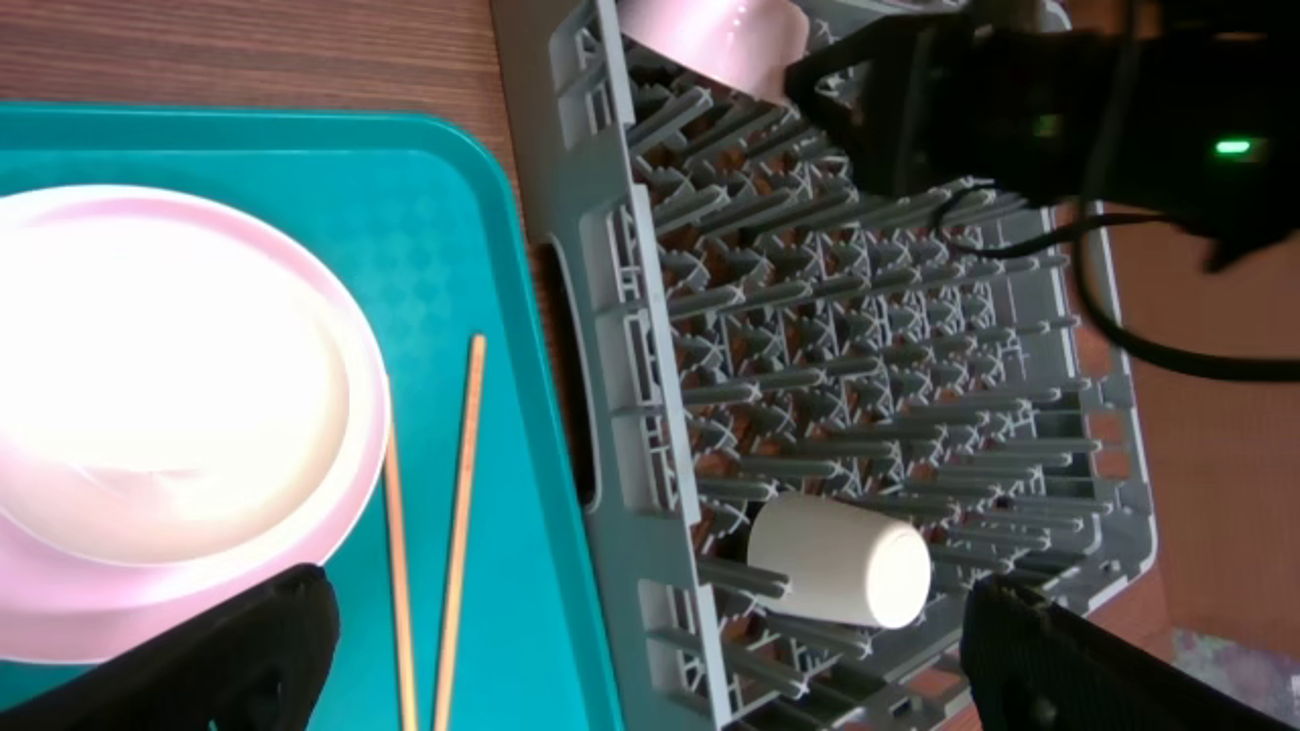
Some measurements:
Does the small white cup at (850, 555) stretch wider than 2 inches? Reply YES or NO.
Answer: YES
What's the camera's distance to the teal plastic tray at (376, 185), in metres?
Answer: 0.339 metres
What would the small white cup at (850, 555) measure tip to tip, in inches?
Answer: 4.1 inches
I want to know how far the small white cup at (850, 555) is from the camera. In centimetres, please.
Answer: 35.5 centimetres
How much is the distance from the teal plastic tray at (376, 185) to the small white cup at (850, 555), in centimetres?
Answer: 31.6 centimetres
